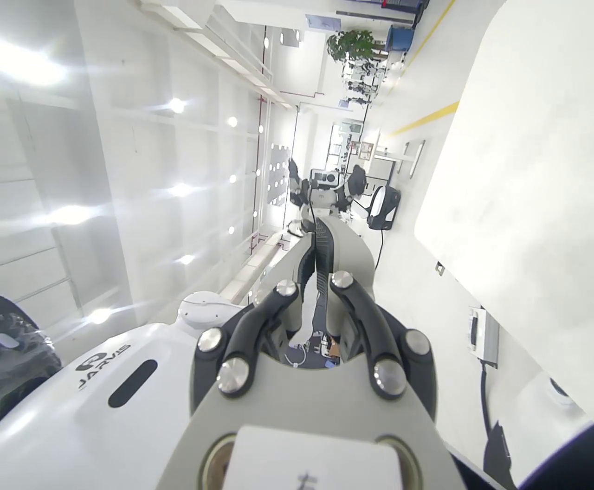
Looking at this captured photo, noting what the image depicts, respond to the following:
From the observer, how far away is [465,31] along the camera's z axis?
2.096 metres

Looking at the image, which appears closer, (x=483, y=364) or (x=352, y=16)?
(x=483, y=364)

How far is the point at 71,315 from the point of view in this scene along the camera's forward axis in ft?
12.294

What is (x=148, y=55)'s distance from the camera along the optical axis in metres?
4.126

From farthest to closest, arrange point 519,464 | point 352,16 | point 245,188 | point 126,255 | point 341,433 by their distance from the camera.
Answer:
point 245,188 → point 126,255 → point 352,16 → point 519,464 → point 341,433

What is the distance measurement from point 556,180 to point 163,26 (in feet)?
21.919

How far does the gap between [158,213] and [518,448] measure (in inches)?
238.42

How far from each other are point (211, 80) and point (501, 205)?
7219 millimetres

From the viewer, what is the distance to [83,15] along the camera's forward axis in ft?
10.453

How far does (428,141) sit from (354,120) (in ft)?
17.302

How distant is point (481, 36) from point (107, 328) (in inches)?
283.45

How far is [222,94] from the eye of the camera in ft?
19.494

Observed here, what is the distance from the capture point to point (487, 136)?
1.419 feet

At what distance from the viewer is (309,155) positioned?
25.048ft

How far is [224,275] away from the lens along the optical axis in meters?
7.226

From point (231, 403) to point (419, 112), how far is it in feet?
11.860

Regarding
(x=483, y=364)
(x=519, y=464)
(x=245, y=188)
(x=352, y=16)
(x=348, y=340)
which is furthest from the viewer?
(x=245, y=188)

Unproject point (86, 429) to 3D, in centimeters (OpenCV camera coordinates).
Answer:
(-29.1, 25.5, 25.8)

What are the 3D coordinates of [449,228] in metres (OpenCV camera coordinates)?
(0.321, -0.001, 0.490)

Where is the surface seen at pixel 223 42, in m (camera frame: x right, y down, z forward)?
(-2.132, -4.337, 4.819)

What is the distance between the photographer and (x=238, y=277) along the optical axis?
7480 millimetres

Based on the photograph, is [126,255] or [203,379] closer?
[203,379]

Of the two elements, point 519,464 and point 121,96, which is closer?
point 519,464
